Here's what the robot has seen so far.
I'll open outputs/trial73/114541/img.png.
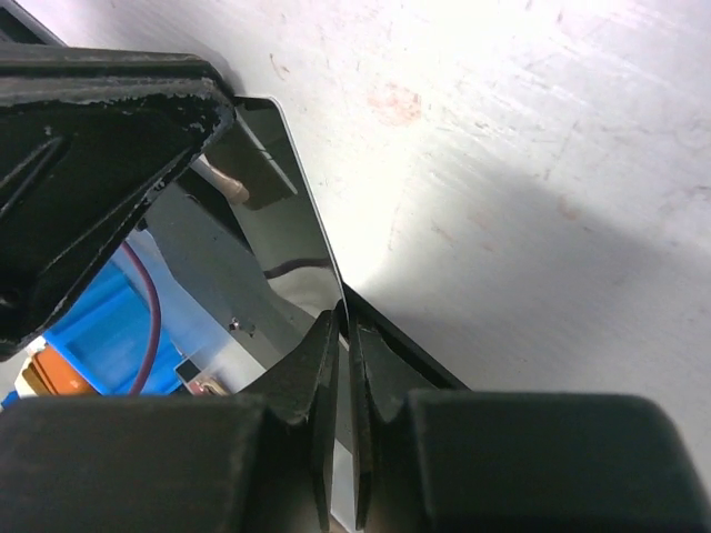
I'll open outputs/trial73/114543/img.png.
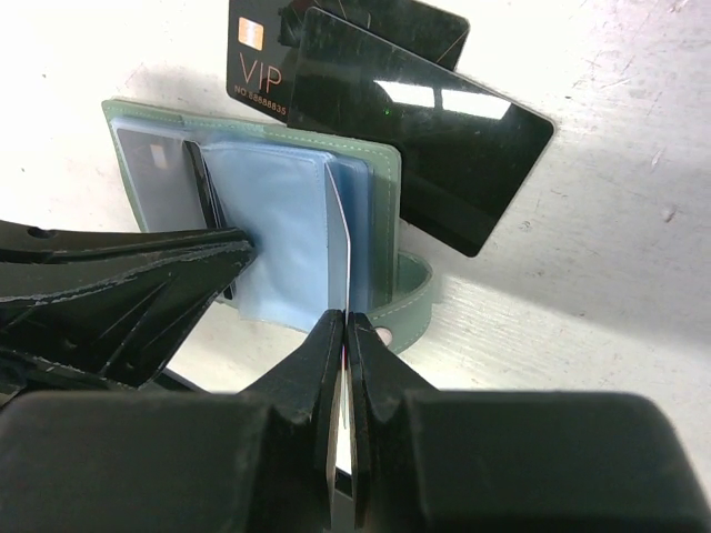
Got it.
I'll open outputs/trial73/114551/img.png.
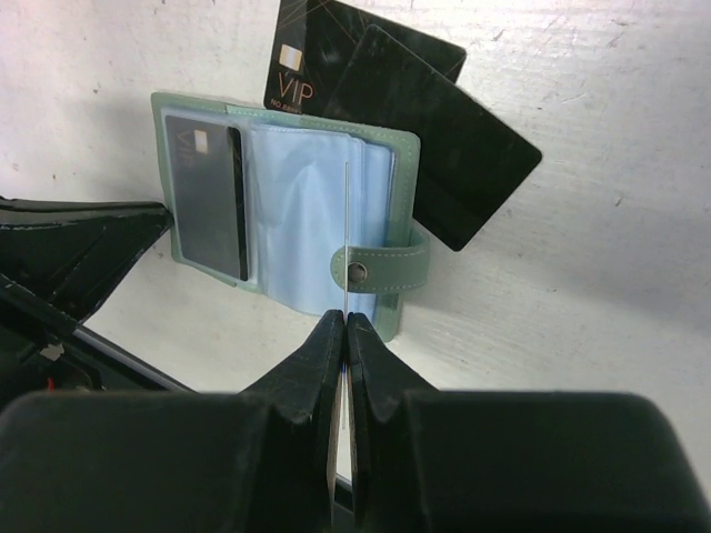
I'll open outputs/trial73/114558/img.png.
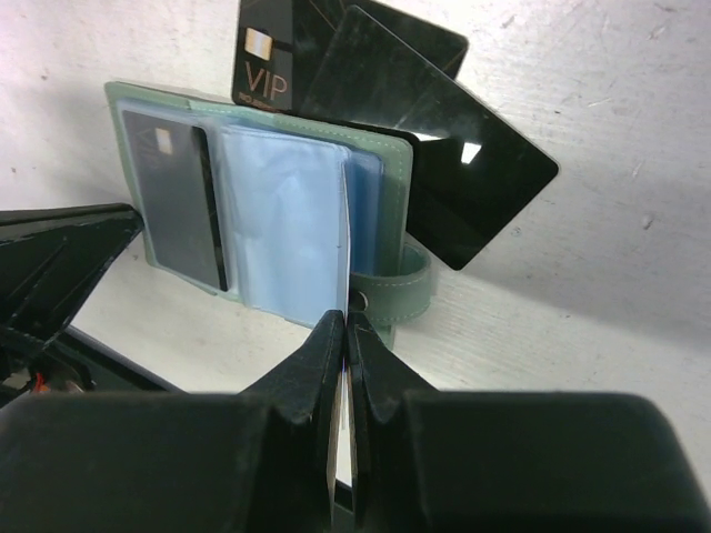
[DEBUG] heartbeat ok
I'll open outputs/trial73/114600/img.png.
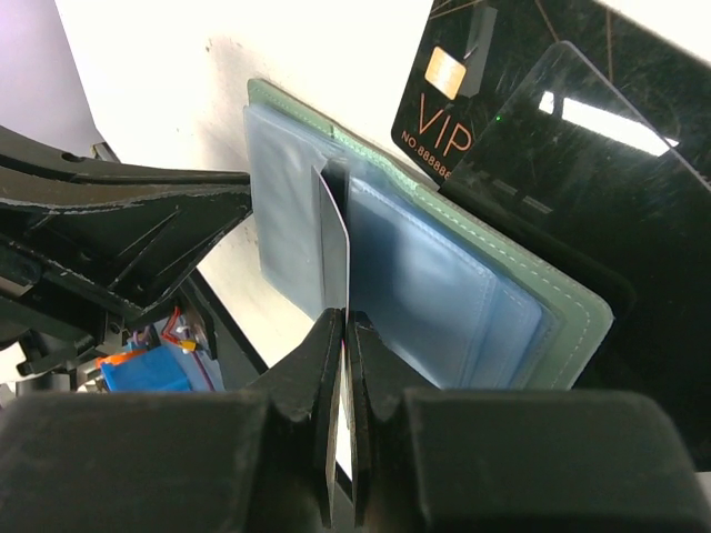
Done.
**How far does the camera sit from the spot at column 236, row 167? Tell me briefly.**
Approximately 23.5 centimetres.

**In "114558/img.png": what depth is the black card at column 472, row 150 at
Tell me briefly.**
It's roughly 14.3 centimetres from the lens.

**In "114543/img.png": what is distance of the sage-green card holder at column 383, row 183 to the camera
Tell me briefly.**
15.1 centimetres from the camera.

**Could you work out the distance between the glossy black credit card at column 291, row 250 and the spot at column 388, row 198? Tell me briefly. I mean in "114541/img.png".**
Somewhere around 6.0 centimetres.

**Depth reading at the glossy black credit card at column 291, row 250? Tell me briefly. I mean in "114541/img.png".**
Estimated at 14.6 centimetres.

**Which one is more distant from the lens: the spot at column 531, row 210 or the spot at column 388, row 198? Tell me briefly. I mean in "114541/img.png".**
the spot at column 388, row 198

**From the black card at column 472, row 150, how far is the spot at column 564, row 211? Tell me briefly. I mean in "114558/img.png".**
Roughly 3.5 centimetres.

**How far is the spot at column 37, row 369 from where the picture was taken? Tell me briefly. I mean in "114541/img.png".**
Approximately 217.4 centimetres.

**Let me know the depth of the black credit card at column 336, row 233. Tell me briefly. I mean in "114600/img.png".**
It's roughly 15.2 centimetres from the lens.

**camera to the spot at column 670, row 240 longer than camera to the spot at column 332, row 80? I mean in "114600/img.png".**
nope

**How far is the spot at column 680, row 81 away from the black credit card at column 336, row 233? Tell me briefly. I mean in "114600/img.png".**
10.3 centimetres or so.

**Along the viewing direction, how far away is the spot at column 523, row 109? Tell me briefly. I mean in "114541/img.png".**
Depth: 6.0 centimetres.

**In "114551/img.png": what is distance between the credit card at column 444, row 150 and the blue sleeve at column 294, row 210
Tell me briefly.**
Roughly 7.6 centimetres in a straight line.

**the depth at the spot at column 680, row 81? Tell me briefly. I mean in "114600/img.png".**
Maybe 7.0 centimetres.

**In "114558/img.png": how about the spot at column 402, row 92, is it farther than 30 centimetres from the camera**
nope

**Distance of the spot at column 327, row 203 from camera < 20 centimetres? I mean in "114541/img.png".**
yep

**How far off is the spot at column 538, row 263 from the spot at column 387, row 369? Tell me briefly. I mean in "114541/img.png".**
About 3.7 centimetres apart.

